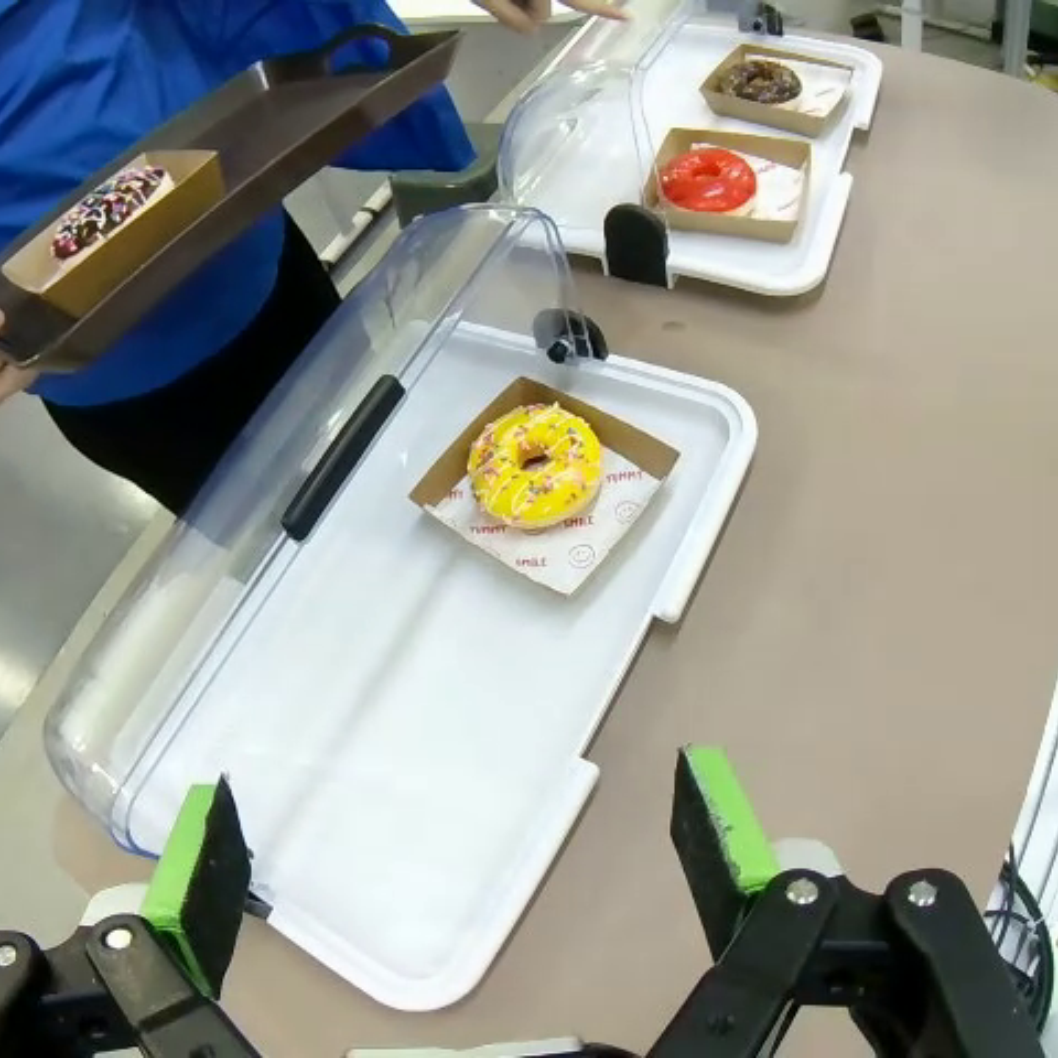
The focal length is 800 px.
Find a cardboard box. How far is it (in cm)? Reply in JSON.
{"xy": [556, 556], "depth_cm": 51.9}
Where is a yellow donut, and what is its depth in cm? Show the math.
Location: (532, 463)
Edge pixels: (468, 467), (600, 467)
Size in pixels = 600 - 468 = 132 px
Actual size ≈ 9.1 cm
Depth = focal length × actual size / size in pixels = 800 × 9.1 / 132 = 55.2 cm
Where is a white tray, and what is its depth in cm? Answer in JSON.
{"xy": [395, 699], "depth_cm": 51.2}
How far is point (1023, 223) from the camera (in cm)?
55.1
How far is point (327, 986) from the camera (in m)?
0.433
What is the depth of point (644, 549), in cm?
50.8
